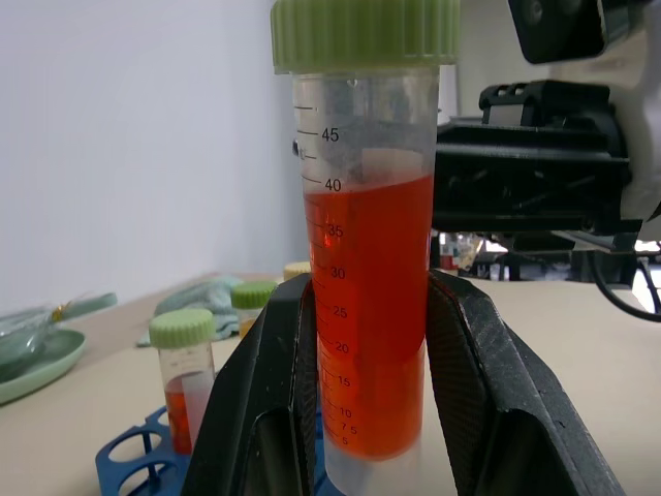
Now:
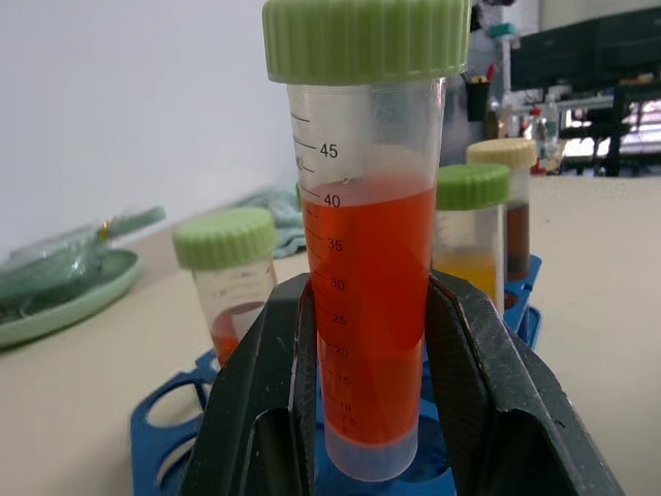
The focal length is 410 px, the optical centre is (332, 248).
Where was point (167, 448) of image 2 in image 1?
[126, 475]
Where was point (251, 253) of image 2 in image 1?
[198, 338]
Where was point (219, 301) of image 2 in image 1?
[173, 369]
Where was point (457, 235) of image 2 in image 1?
hidden
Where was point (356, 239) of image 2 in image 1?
moved
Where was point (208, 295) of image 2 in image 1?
[166, 364]
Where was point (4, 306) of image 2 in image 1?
out of view
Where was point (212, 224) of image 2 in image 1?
[174, 320]
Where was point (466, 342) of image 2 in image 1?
on the gripper
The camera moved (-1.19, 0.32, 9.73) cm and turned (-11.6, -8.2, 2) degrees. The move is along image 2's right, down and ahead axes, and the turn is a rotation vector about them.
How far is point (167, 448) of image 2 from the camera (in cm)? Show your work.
Same point in image 1: (126, 475)
Lens distortion: small
Corrected for the turn = (126, 475) rotated by (11.6, 8.2, -2) degrees = (214, 372)
Disparity in y = 372 - 448 = -76 px
Pixels from centre = 372 - 248 = 124 px
Depth = (focal length * move down - pixels from centre * move ahead) / disparity = (410 * 0.32 - 124 * 9.73) / (-76) = (131.2 - 1206.52) / (-76) = -1075.32 / (-76) = 14.1 cm
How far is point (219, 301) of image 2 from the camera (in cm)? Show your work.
Same point in image 1: (173, 369)
Lens distortion: small
Corrected for the turn = (173, 369) rotated by (11.6, 8.2, -2) degrees = (245, 284)
Disparity in x = 245 - 219 = 26 px
Pixels from centre = 245 - 332 = -87 px
Depth = (focal length * move right - pixels from centre * move ahead) / disparity = (410 * (-1.19) - (-87) * 9.73) / 26 = (-487.9 - (-846.51)) / 26 = 358.61 / 26 = 13.8 cm
